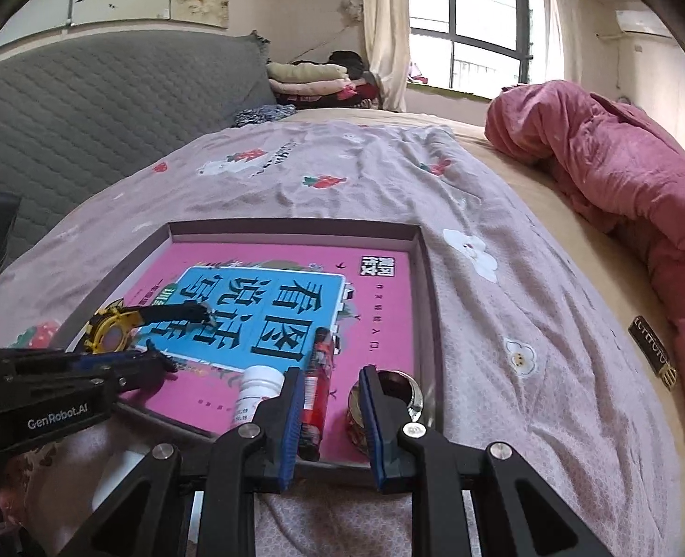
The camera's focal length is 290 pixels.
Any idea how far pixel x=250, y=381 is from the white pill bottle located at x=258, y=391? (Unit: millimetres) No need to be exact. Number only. 9
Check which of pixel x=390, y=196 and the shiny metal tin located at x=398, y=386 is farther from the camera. pixel x=390, y=196
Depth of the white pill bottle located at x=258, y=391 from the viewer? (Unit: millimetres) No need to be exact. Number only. 135
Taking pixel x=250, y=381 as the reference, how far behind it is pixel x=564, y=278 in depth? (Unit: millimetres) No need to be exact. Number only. 125
